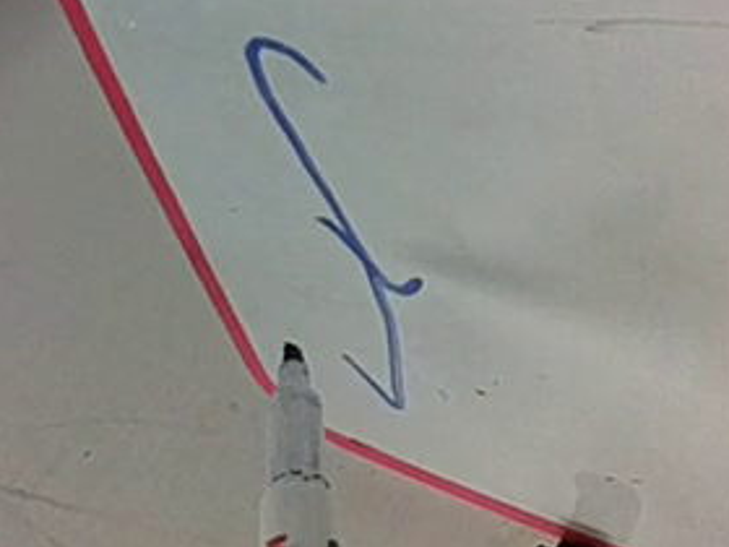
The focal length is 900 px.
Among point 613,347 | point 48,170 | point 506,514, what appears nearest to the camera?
point 613,347

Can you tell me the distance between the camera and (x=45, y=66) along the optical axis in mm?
427

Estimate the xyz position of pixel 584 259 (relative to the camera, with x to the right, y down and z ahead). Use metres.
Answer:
(0.036, -0.002, 0.146)

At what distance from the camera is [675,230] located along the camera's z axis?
13.1 centimetres

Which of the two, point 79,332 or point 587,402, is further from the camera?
point 79,332

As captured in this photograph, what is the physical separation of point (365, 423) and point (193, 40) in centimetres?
12.3

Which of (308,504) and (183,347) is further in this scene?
(183,347)

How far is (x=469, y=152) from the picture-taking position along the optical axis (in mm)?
141

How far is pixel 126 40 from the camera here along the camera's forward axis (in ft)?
0.549

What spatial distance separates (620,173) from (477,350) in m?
0.065

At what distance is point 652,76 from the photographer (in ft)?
0.368

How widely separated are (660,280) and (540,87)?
0.129 feet

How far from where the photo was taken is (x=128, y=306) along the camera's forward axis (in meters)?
0.337

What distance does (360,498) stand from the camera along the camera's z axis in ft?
0.881

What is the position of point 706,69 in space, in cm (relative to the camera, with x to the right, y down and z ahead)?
(4.4, -2.5, 10.6)

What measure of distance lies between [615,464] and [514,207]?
73 millimetres

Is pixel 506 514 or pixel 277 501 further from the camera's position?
pixel 506 514

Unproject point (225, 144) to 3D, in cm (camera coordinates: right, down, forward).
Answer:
(-2.8, -2.6, 17.7)

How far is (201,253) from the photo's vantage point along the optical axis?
220 millimetres

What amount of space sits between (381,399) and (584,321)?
0.259 feet

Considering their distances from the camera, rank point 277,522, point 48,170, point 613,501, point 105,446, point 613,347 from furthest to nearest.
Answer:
point 48,170
point 105,446
point 613,501
point 613,347
point 277,522

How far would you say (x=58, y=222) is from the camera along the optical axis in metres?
0.373

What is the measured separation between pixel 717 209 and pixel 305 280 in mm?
101
